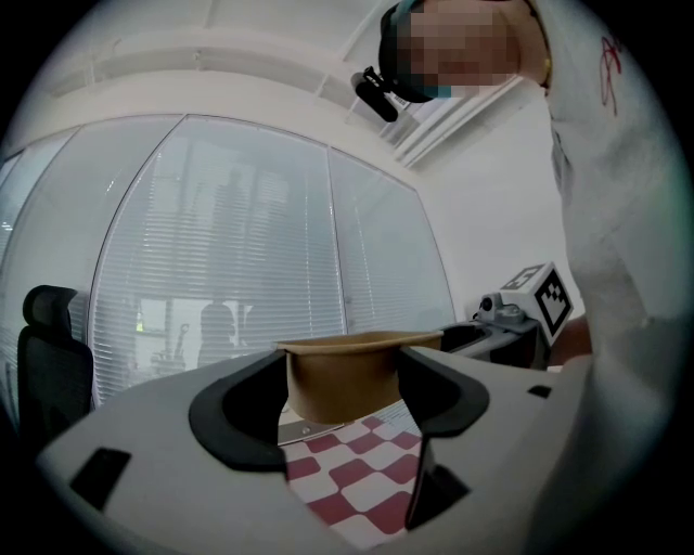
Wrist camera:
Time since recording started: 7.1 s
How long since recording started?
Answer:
It has been 7.1 s since recording started.
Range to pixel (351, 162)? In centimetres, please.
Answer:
120.9
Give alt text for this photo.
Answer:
A fisheye view of a gripper holding a brown paper bowl above a checkered cloth, with a person standing at the right.
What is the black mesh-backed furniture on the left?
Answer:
Chair
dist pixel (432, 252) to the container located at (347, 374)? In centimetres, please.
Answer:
156.5
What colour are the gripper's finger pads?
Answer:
Black
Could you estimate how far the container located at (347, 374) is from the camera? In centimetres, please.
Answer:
8.4
